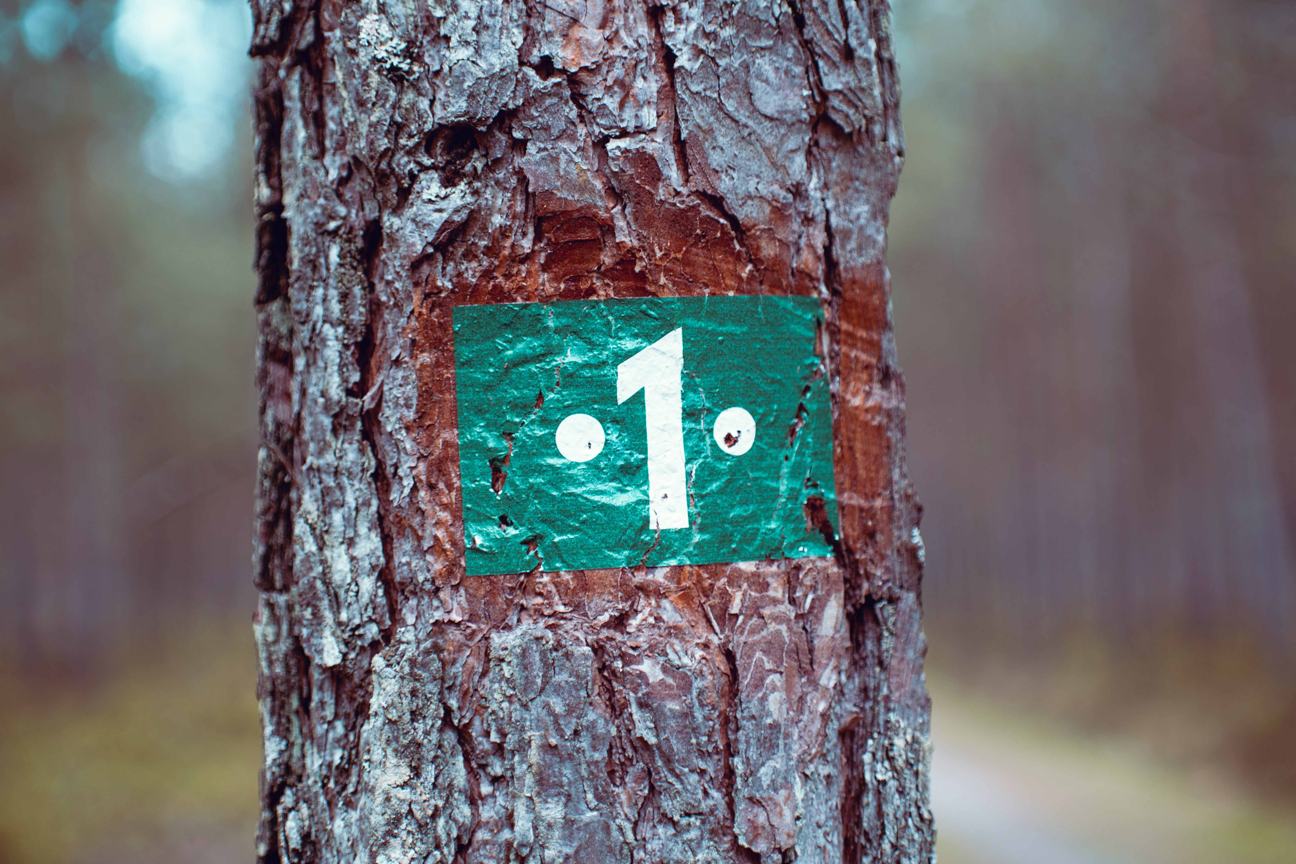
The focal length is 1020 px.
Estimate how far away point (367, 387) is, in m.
0.408
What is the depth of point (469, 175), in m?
0.395
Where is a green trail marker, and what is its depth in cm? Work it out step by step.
Position in the image: (640, 432)
Endpoints: (459, 439), (830, 426)
Span in the image = √((830 - 459)² + (439 - 426)²) = 371 px
Real span ≈ 14.3 cm
Depth = focal length × real span / span in the image = 1020 × 14.3 / 371 = 39.3 cm
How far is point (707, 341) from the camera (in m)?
0.399
